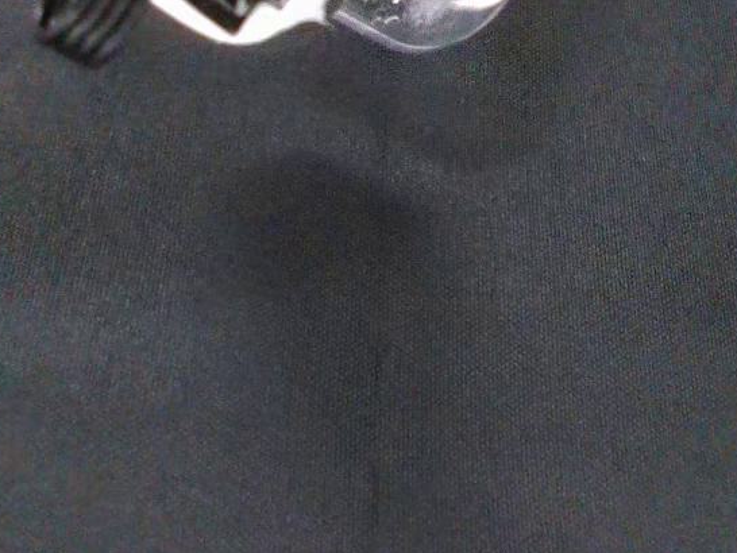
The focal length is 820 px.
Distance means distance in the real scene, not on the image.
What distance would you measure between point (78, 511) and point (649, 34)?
0.453 feet

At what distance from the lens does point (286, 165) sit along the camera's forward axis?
0.473 ft

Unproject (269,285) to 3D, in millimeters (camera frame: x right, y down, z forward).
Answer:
(-16, 1, 135)

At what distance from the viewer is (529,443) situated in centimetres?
13.1

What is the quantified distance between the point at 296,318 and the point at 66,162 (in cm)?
4.6

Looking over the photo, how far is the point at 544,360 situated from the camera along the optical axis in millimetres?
137

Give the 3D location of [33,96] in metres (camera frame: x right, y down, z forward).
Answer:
(-0.057, -0.031, 0.142)

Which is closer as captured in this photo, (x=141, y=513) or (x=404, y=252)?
(x=141, y=513)

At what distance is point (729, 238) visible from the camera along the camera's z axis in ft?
0.50

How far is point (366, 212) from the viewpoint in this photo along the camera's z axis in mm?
143

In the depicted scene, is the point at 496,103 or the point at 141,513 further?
the point at 496,103

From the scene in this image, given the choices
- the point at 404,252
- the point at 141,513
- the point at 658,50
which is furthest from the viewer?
the point at 658,50

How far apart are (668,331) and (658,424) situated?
17 millimetres

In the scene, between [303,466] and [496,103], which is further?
[496,103]

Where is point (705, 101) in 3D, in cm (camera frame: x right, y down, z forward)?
(6.6, -3.5, 16.4)

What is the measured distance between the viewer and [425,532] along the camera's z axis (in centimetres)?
12.3

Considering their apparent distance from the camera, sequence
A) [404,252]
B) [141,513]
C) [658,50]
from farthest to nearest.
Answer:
[658,50], [404,252], [141,513]

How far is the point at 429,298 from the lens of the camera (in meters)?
0.14

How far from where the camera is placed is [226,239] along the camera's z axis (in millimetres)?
137

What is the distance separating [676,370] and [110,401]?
92 mm

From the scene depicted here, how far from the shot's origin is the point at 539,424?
0.13 meters

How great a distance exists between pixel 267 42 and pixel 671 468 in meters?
0.10

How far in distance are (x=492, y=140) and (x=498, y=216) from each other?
16mm
